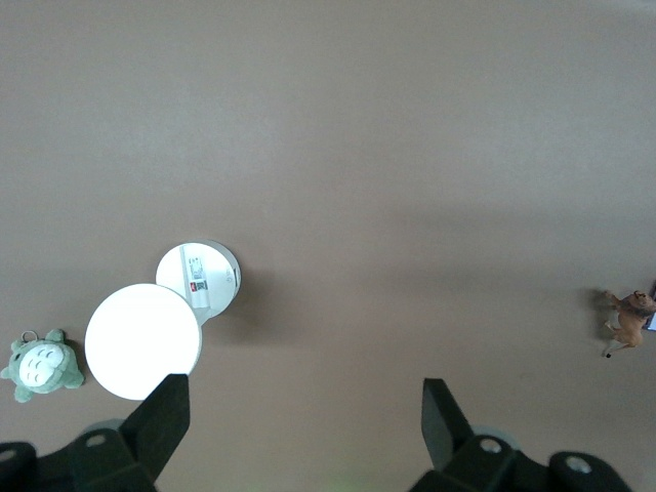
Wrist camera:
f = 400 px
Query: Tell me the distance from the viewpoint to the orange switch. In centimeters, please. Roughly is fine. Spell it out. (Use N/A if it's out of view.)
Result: N/A
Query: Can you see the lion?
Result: Yes
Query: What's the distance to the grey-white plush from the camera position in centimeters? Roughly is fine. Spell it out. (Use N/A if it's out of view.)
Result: Fifty-eight centimetres
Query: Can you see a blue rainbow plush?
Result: No
